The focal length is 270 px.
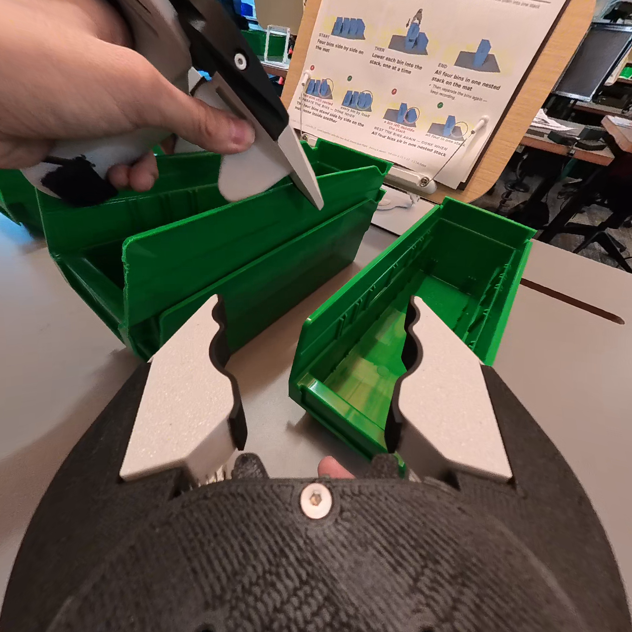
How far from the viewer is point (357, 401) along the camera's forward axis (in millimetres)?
242

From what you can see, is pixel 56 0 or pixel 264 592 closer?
pixel 264 592

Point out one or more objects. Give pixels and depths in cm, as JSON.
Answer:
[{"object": "instruction sheet", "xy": [403, 75], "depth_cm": 34.2}, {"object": "separate single bin", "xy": [377, 355], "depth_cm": 27.8}]

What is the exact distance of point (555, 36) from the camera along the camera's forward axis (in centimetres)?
28.2

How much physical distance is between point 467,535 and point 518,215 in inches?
87.87

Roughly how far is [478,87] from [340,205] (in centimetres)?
24.2

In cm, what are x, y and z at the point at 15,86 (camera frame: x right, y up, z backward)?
(-10.6, 8.1, -9.4)

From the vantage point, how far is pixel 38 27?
92 millimetres

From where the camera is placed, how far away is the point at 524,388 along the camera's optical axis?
0.275m

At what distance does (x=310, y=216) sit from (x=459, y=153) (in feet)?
0.776

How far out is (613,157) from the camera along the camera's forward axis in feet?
3.568

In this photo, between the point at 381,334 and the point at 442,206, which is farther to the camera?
the point at 442,206

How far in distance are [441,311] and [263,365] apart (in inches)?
9.00

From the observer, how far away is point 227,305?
204mm

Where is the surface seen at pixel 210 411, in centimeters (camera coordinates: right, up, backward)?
(-2.8, -2.5, -7.0)

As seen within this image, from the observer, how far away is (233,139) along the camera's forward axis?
147 mm

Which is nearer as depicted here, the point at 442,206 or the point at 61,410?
the point at 61,410

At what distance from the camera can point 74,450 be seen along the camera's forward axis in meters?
0.061
